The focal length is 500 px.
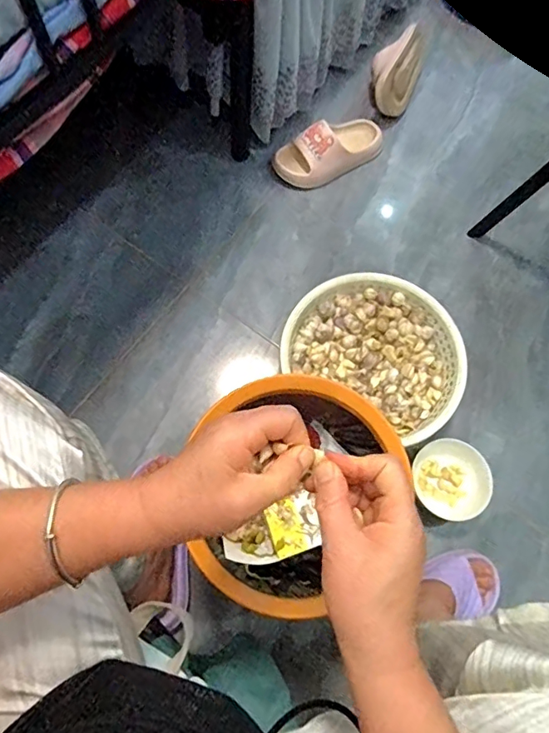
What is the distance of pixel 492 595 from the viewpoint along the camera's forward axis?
0.75m

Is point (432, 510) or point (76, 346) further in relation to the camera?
point (76, 346)

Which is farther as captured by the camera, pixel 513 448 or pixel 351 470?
pixel 513 448

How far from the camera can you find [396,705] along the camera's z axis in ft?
0.91

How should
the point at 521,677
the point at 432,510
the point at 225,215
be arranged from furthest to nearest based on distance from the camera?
the point at 225,215 > the point at 432,510 > the point at 521,677

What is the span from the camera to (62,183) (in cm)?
95.9

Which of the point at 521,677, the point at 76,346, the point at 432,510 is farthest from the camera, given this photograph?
the point at 76,346

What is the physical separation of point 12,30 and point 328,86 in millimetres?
758

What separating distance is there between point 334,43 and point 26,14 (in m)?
0.70

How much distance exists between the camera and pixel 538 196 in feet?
3.33

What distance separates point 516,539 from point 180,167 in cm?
92.3

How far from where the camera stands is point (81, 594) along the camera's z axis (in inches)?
15.89

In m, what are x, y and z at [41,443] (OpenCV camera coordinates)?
(-0.190, 0.063, 0.405)

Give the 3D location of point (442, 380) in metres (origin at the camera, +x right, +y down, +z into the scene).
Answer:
(0.275, 0.023, 0.815)

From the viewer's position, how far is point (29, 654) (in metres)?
0.37

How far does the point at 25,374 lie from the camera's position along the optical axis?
34.79 inches

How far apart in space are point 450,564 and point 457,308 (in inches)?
17.89

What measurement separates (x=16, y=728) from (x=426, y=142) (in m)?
1.14

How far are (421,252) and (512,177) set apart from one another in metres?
0.27

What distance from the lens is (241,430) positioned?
0.32m

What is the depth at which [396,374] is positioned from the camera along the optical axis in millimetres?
811

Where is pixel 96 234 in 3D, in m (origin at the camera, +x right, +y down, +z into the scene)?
(-0.346, -0.257, 0.969)

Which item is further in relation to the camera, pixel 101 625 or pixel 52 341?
pixel 52 341
